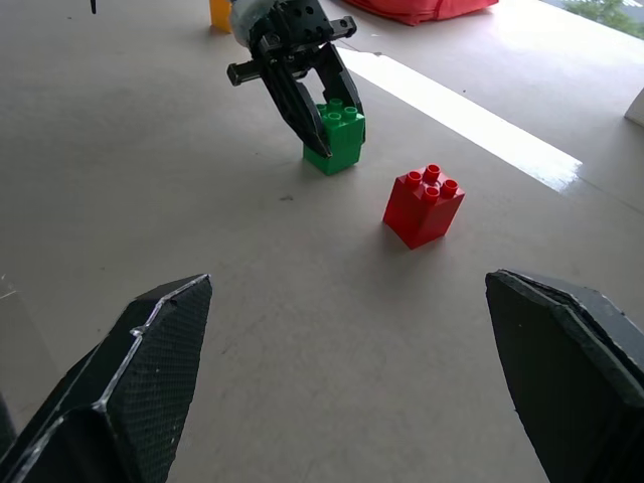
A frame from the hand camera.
depth at the spot at pixel <486, 171> (centimeters) = 29.9
measured depth of the spot at pixel <591, 102> (centimeters) = 38.9
estimated depth of the spot at pixel <395, 83> (centimeters) = 37.7
